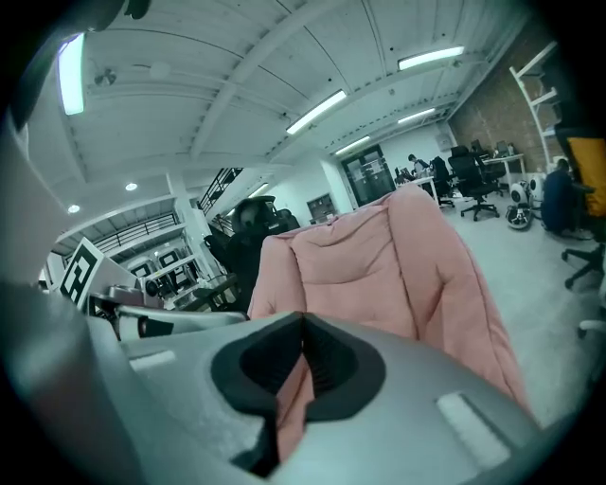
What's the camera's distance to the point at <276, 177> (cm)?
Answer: 470.3 cm
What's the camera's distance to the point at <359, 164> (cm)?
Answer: 478.4 cm
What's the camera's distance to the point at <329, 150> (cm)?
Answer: 439.4 cm
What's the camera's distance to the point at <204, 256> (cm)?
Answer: 191.2 cm
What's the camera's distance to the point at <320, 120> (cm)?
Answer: 254.0 cm
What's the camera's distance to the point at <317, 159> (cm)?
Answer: 398.5 cm
